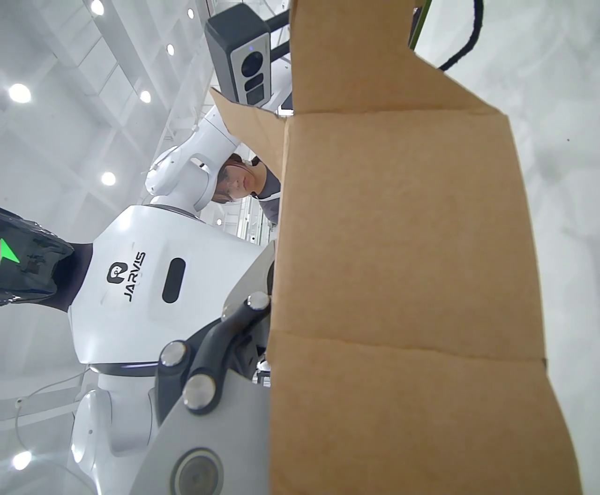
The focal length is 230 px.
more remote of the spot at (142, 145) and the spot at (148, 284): the spot at (142, 145)
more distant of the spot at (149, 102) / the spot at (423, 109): the spot at (149, 102)
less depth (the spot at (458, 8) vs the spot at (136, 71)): the spot at (458, 8)
